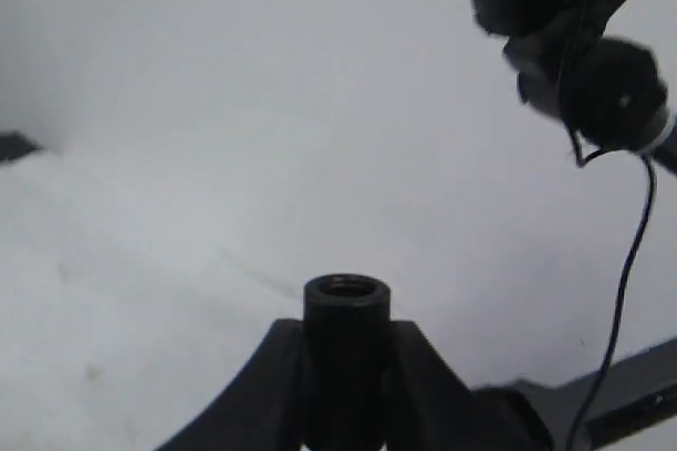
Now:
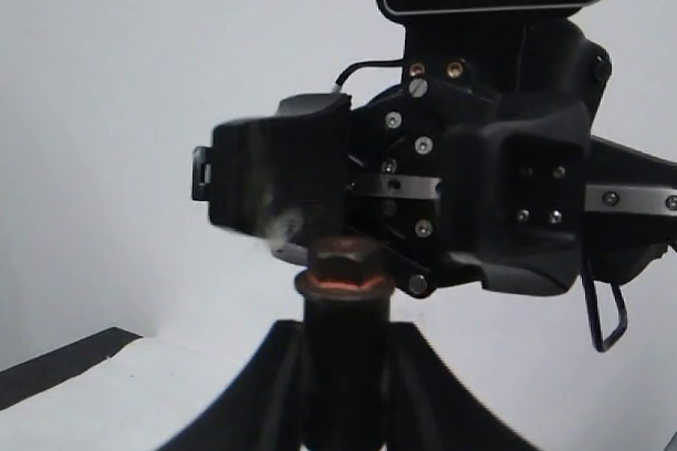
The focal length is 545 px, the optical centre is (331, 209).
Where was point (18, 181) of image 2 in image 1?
out of view
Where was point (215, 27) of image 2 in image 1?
out of view
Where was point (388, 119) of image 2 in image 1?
moved
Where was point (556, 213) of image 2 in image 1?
moved
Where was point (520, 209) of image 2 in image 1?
moved
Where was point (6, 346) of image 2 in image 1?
out of view
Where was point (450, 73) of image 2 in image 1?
moved
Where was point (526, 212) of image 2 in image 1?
moved
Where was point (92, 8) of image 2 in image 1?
out of view
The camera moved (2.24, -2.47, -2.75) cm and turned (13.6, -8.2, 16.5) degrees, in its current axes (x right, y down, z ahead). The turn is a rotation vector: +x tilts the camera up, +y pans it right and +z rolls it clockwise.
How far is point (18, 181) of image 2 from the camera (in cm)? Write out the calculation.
In image 1: out of view, so can't triangulate
Depth: about 84.2 cm
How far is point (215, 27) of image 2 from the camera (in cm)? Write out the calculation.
In image 1: out of view, so can't triangulate
Depth: about 67.5 cm
